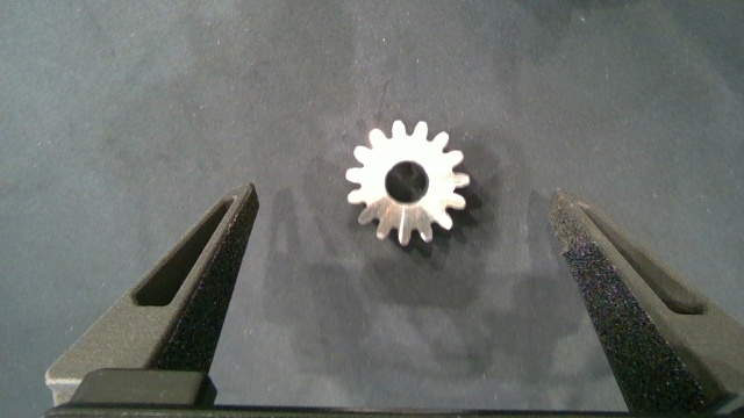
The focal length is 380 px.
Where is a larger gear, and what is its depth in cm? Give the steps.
Position in the image: (403, 156)
Edges: (353, 182), (469, 182)
Size in pixels = 469 - 353 = 116 px
Actual size ≈ 4.0 cm
Distance = focal length * actual size / size in pixels = 380 * 4.0 / 116 = 13.1 cm
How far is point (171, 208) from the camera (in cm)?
16.1
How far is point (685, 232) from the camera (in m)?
0.150
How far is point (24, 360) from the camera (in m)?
0.171
